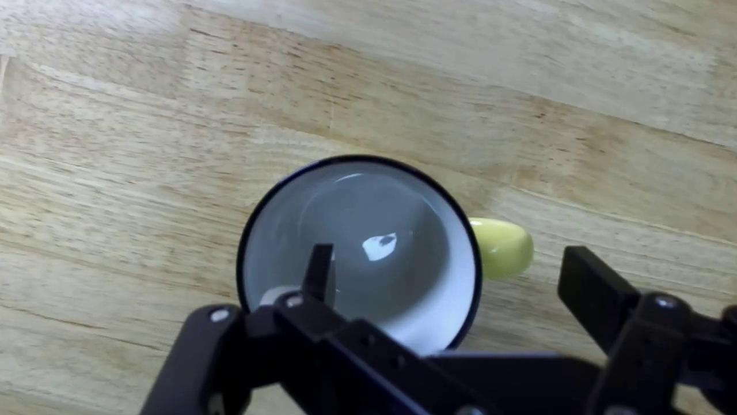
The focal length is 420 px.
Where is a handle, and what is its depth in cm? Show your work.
Location: (502, 247)
Edges: (498, 220), (512, 277)
Span in pixels = √((512 - 498)² + (277 - 220)²) = 59 px
Physical span ≈ 2.8 cm
Depth = focal length × physical span / span in pixels = 420 × 2.8 / 59 = 19.9 cm
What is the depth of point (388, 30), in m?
0.231
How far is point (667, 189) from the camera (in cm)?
24.3
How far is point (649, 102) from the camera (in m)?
0.236
